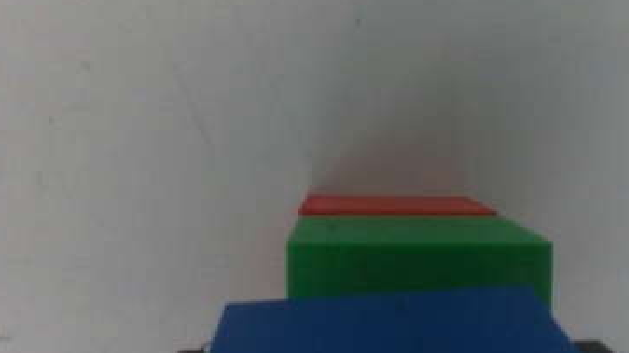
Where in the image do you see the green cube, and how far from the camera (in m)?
[418, 262], 0.147 m

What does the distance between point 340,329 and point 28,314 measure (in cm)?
14.9

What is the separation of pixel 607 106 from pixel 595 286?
57 mm

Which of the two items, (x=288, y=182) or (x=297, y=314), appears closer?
(x=297, y=314)

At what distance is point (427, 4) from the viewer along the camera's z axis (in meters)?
0.24

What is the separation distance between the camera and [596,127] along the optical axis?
0.24 m

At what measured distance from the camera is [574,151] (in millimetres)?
241

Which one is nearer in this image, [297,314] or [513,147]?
[297,314]

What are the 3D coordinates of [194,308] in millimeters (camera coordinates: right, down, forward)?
(-38, 42, 249)

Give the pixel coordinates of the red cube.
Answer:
[395, 206]

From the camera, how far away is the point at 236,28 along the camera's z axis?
0.24 metres

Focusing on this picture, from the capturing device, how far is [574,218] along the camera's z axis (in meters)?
0.24

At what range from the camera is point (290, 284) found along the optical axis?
0.15m

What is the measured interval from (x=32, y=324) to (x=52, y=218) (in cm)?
3.4

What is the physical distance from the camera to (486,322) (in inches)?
5.31

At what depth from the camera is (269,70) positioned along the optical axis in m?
0.24

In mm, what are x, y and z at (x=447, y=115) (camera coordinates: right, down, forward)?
(41, -19, 242)

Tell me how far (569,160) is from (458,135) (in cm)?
3.6
